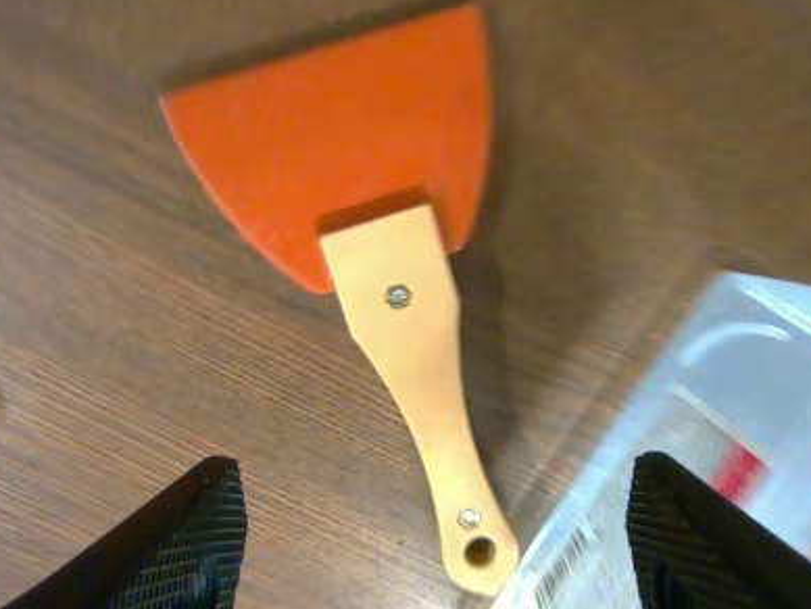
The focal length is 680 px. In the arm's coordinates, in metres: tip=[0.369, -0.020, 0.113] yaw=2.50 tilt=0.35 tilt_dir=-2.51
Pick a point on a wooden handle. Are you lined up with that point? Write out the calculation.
Wooden handle: pixel (386, 253)
Spot straight below the gripper: (400, 321)
Gap right in the image ≈ -0.004 m
Gap up in the image ≈ 0.020 m
Image right, in the arm's axes = (cos(yaw), sin(yaw)) = (cos(2.50), sin(2.50)) = (-0.801, 0.598)
Image up, in the arm's axes = (-sin(yaw), cos(yaw)) = (-0.598, -0.801)
Move = gap right · image right + gap up · image up = -0.004 · (-0.801, 0.598) + 0.020 · (-0.598, -0.801) = (-0.009, -0.018) m
Goal = tip + move = (0.369, -0.020) + (-0.009, -0.018) = (0.360, -0.038) m
Length of the move = √((-0.009)² + (-0.018)²) = 0.02012 m
Lined up (within 0.02 m)? 0.02012 ≥ 0.02, so no
